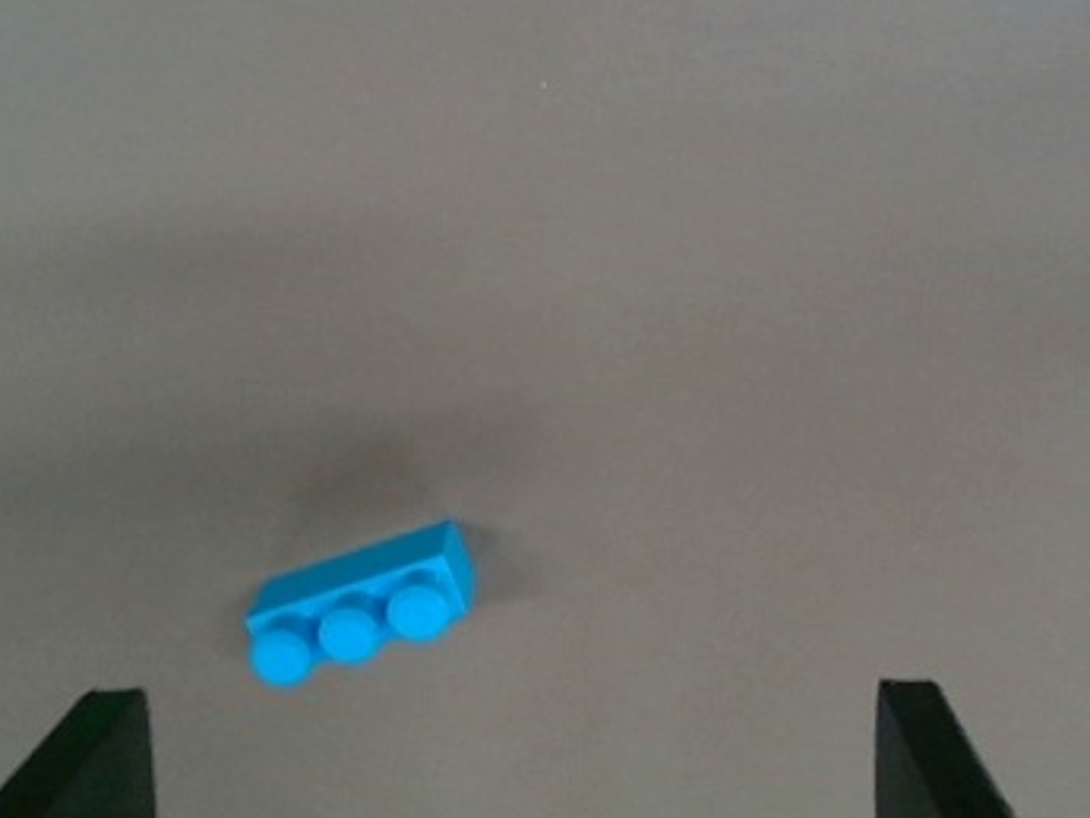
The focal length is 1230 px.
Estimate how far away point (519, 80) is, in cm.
52.8
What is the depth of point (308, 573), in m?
0.57
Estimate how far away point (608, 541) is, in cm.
57.7
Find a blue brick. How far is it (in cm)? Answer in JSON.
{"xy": [345, 607], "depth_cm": 52.7}
